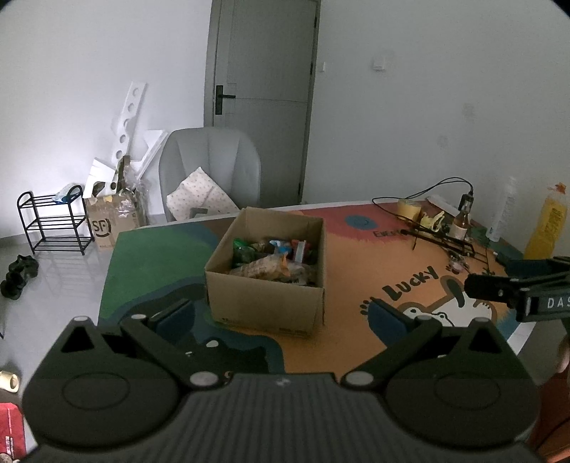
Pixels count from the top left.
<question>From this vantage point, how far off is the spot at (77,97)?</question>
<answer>It's about 1.297 m away.</answer>
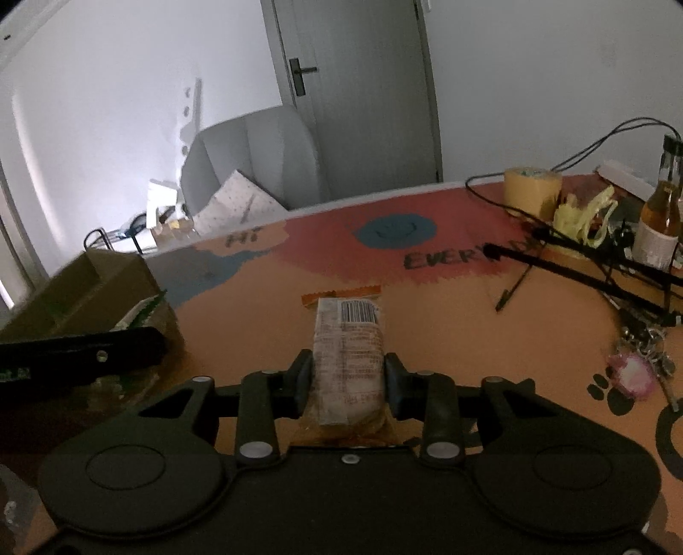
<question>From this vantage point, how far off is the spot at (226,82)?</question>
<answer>It's about 1.458 m away.</answer>
